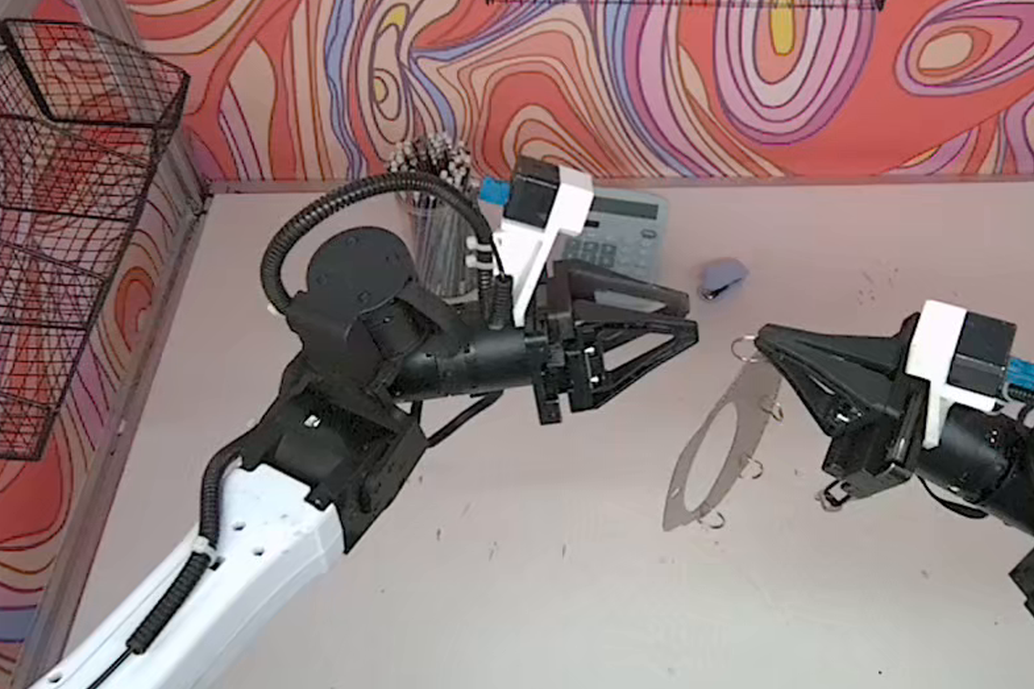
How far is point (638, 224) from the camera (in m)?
1.168
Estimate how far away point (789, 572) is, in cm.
91.6
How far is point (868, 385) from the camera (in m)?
0.542
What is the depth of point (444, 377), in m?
0.575
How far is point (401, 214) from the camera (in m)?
1.034
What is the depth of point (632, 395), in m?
0.584
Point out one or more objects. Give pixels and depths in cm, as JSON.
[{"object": "small blue stapler", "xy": [733, 272], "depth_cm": 113.7}]
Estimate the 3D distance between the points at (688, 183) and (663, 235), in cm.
14.1
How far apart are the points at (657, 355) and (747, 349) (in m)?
0.054
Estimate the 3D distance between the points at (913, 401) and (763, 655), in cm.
41.1
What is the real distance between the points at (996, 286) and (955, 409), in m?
0.647
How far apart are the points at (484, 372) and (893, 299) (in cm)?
69.5
